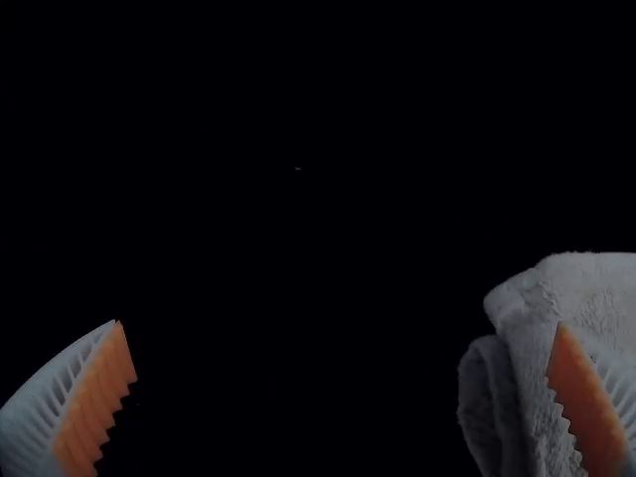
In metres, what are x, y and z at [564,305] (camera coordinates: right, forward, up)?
(0.063, 0.147, -0.017)

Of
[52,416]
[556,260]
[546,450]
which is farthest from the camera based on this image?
[556,260]

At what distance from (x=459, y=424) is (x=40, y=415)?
0.129m

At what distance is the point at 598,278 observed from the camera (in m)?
0.158

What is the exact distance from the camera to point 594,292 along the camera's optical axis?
0.510ft

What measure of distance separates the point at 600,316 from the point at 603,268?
0.017m

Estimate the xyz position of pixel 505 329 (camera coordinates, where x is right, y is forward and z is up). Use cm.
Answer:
(4.4, 14.6, -2.3)

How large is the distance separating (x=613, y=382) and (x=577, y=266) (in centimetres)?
6.8

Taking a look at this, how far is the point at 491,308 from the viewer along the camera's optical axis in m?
0.155

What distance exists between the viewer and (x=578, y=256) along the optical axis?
156 millimetres

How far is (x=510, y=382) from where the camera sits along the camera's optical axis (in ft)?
0.464

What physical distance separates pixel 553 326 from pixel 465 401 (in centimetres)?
4.0

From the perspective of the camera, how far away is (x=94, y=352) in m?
0.107

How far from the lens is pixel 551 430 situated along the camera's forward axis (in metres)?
0.129

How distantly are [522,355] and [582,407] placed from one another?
0.131 ft

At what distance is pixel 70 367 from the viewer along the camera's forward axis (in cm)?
10.1

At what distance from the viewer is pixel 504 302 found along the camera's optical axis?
0.153 meters

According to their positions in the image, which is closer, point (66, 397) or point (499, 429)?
point (66, 397)

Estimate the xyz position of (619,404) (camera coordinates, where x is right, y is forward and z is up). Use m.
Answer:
(0.052, 0.088, -0.030)

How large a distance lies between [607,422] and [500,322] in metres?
0.064

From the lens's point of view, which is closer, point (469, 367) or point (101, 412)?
point (101, 412)

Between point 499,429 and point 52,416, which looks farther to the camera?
point 499,429

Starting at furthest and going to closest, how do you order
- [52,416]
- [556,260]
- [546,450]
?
[556,260], [546,450], [52,416]
